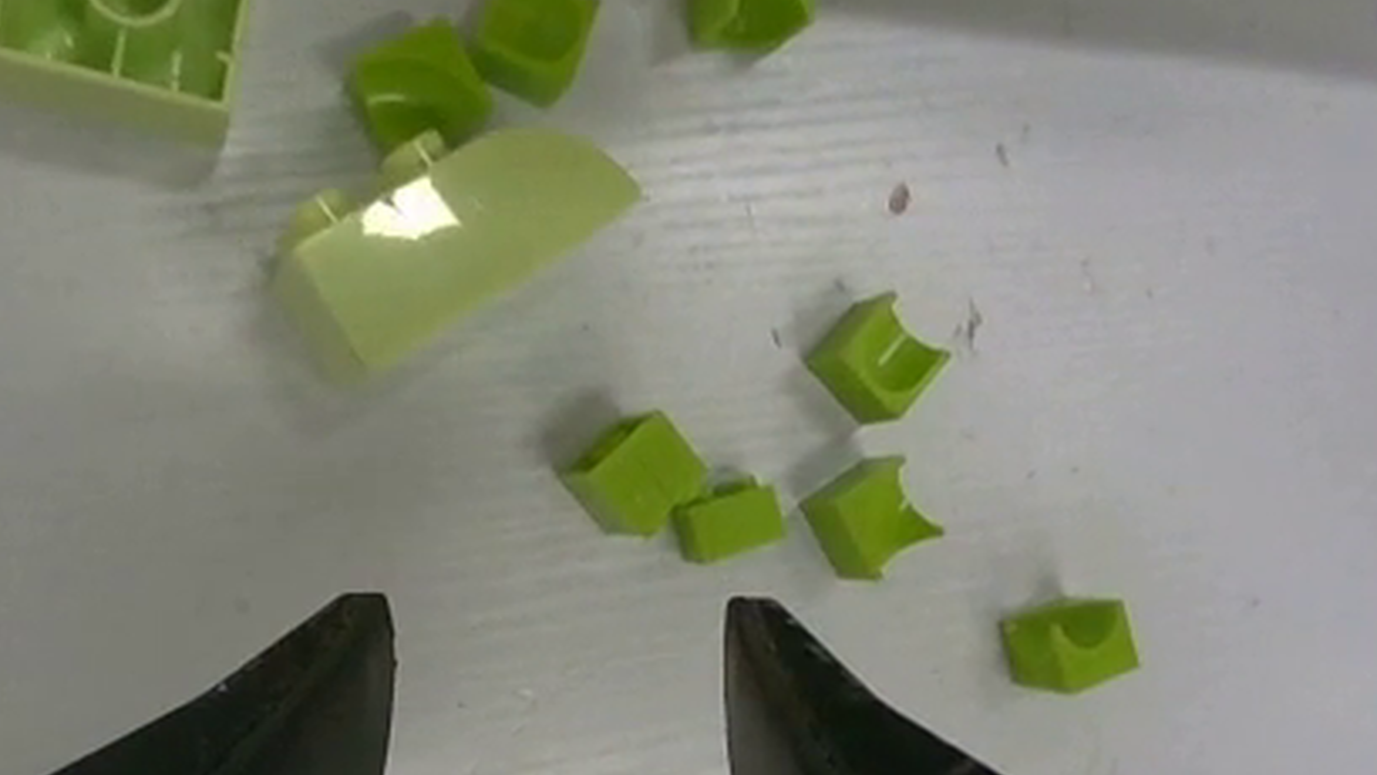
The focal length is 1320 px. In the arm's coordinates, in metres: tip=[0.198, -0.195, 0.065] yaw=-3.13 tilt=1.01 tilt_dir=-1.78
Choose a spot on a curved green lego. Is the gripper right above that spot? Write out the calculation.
Curved green lego: at (392, 264)
Spot straight below the gripper: (460, 610)
Gap right in the image ~ -0.016 m
Gap up in the image ~ 0.047 m
Image right, in the arm's axes = (cos(yaw), sin(yaw)) = (cos(-3.13), sin(-3.13)) = (-1.000, -0.012)
Image up, in the arm's axes = (-sin(yaw), cos(yaw)) = (0.012, -1.000)
Move = gap right * image right + gap up * image up = -0.016 * (-1.000, -0.012) + 0.047 * (0.012, -1.000) = (0.017, -0.047) m
New position = tip + move = (0.198, -0.195) + (0.017, -0.047) = (0.215, -0.242) m
Length of the move = sqrt(0.017**2 + (-0.047)**2) = 0.050 m
Lined up (within 0.02 m)? 0.050 >= 0.02, so no
